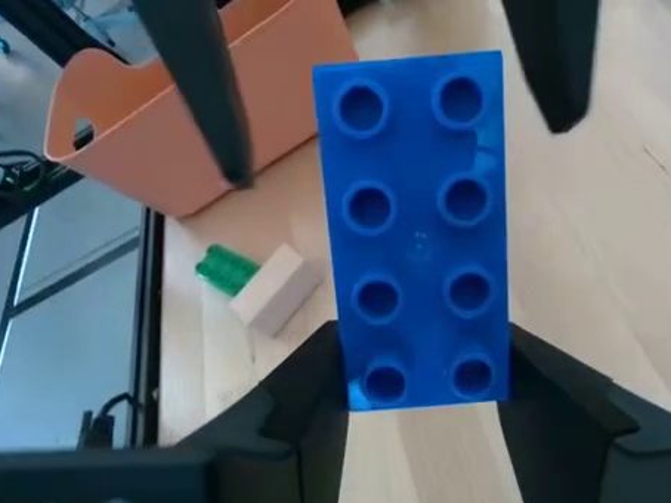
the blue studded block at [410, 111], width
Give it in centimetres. About 3.1 centimetres.
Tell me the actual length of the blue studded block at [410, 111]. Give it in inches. Around 2.4 inches long.
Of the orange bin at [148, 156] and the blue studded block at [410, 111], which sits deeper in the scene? Farther: the orange bin
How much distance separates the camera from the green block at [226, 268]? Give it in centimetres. 37.4 centimetres.
